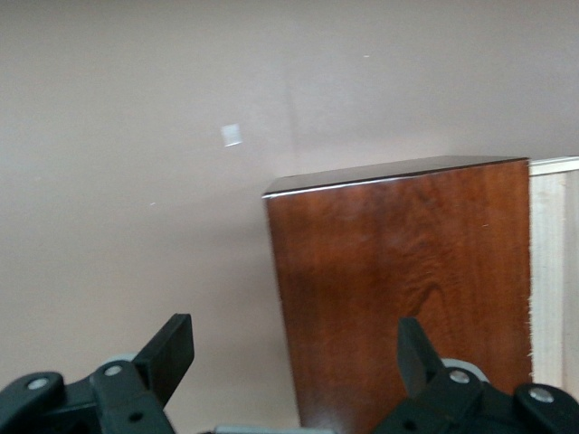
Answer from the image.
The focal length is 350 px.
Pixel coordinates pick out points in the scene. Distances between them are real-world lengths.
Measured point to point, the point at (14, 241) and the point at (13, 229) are 21 mm apart.
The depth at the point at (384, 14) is 495 mm.
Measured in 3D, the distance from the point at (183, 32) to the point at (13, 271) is 474 mm.
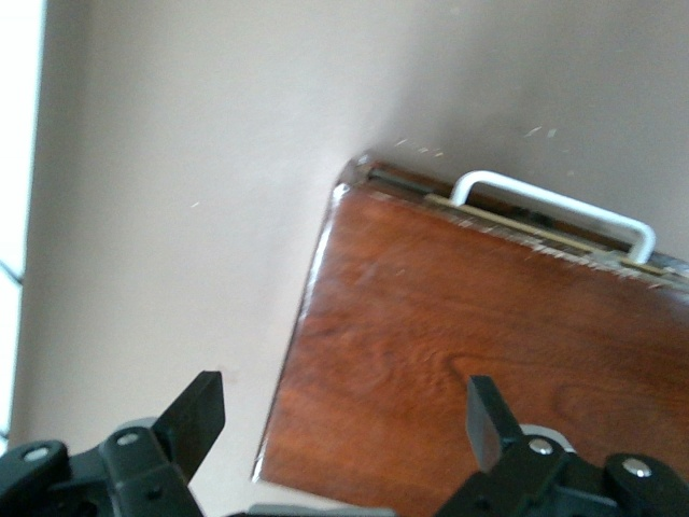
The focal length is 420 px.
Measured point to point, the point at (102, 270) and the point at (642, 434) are 589 mm apart.
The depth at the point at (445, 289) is 292 mm.
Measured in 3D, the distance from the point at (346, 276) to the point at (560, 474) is 211 mm.
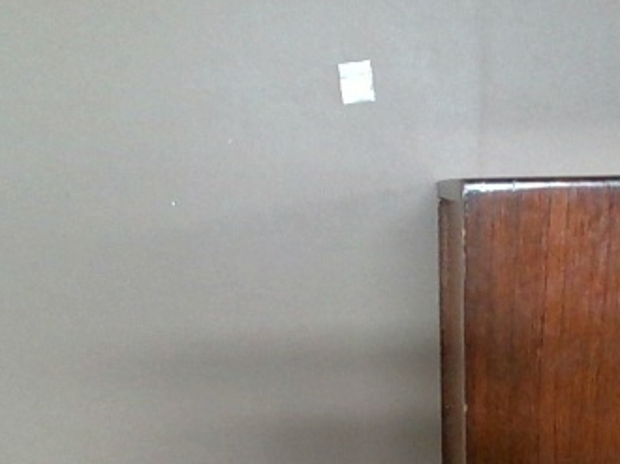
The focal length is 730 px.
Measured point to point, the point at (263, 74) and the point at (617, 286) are 316 mm apart.
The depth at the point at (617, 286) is 337 mm.
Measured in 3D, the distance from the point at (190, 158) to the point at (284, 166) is 70 mm.
